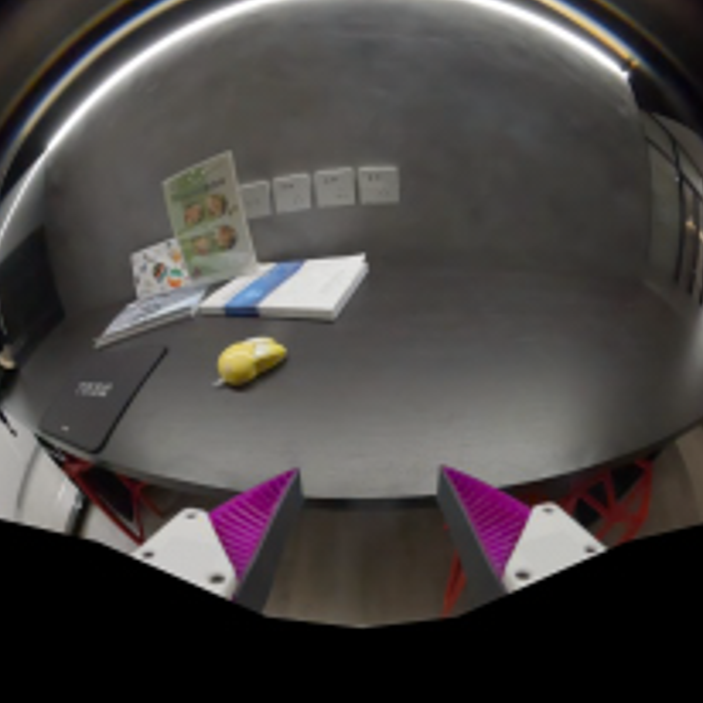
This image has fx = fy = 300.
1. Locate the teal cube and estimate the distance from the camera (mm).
I don't see the teal cube anywhere in the frame.
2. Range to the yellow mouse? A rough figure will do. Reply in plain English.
The camera sees the yellow mouse at a depth of 365 millimeters.
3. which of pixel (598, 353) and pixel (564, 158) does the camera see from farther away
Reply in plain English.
Comparing how far pixel (598, 353) and pixel (564, 158) are from the camera, the farther is pixel (564, 158).
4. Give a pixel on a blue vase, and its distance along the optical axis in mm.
I don't see a blue vase.
